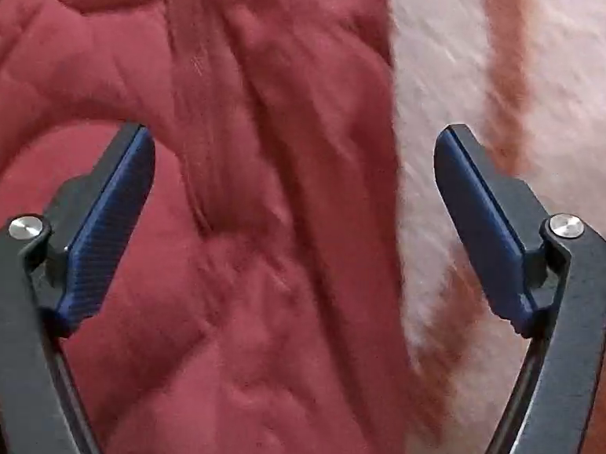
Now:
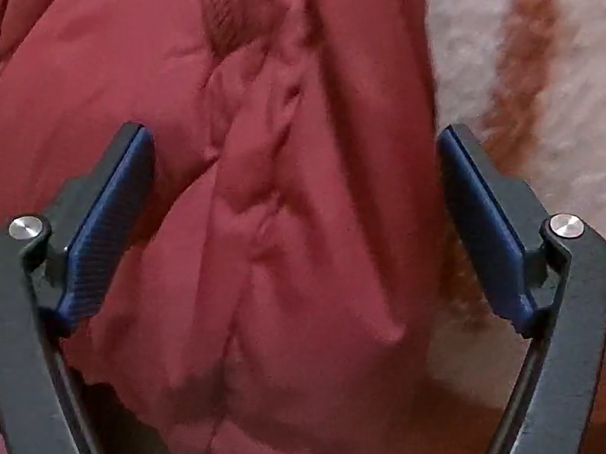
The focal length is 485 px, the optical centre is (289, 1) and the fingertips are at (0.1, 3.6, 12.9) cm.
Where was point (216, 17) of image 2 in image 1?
[200, 200]
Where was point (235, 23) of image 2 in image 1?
[221, 209]
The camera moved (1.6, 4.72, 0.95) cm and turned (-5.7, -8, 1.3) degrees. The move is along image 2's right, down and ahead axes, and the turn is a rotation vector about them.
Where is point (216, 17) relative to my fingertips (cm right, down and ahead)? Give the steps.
Same point in image 1: (200, 200)
Lens distortion: too large to triangulate
Depth by eye ≈ 15.1 cm
Right of the camera = (x - centre x) × depth / focal length = (216 - 289) × 15.1 / 485 = -2.3 cm
Down from the camera = (y - centre y) × depth / focal length = (17 - 1) × 15.1 / 485 = 0.5 cm
From the fingertips = (right, down, depth) - fingertips = (-2.3, 0.5, 15.1) - (0.1, 3.6, 12.9) = (-2.4, -3.1, 2.2) cm
Would closing now pinch that exact spot? no
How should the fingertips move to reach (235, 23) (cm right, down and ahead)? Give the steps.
Same point in image 1: (221, 209)
Lens distortion: too large to triangulate
Depth by eye ≈ 14.4 cm
Right of the camera = (x - centre x) × depth / focal length = (235 - 289) × 14.4 / 485 = -1.6 cm
Down from the camera = (y - centre y) × depth / focal length = (23 - 1) × 14.4 / 485 = 0.7 cm
From the fingertips = (right, down, depth) - fingertips = (-1.6, 0.7, 14.4) - (0.1, 3.6, 12.9) = (-1.7, -2.9, 1.5) cm
Would closing now pinch that exact spot? no
